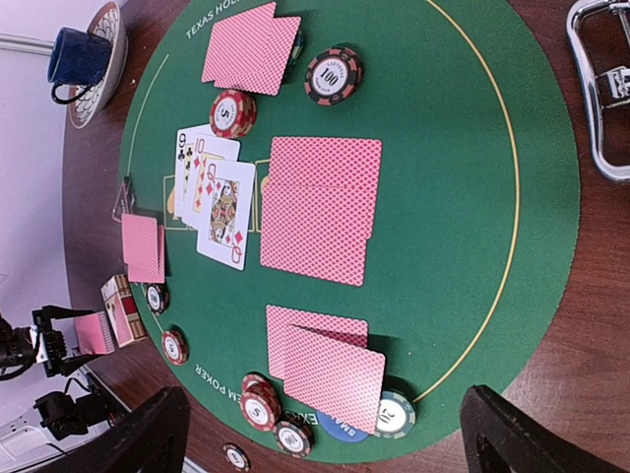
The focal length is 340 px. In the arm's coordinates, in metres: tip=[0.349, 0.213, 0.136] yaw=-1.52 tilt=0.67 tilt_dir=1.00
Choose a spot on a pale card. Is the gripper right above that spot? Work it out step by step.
Pale card: pixel (221, 236)
Going straight down, the gripper lands at: (431, 314)
Offset right in the picture ≈ -0.177 m
Offset up in the picture ≈ 0.045 m
Picture right, in the arm's axes = (cos(yaw), sin(yaw)) = (cos(-1.52), sin(-1.52)) = (0.051, -0.999)
Picture up, in the arm's axes = (-sin(yaw), cos(yaw)) = (0.999, 0.051)
Move = offset right × picture right + offset up × picture up = -0.177 × (0.051, -0.999) + 0.045 × (0.999, 0.051) = (0.036, 0.179) m
New position = tip + move = (0.349, 0.213) + (0.036, 0.179) = (0.385, 0.392) m
Distance to move = √(0.036² + 0.179²) = 0.183 m
Lined up (within 0.02 m)? 0.183 ≥ 0.02, so no
